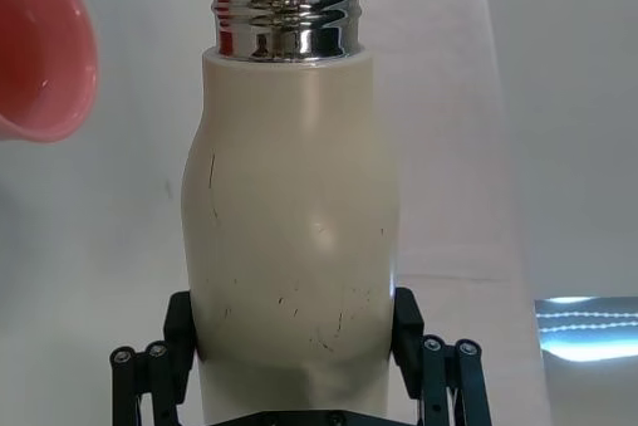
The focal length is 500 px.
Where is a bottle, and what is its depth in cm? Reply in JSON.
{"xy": [289, 182], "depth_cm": 12.9}
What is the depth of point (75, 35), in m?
0.185
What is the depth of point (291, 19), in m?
0.122
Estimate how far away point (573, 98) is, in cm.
77.1
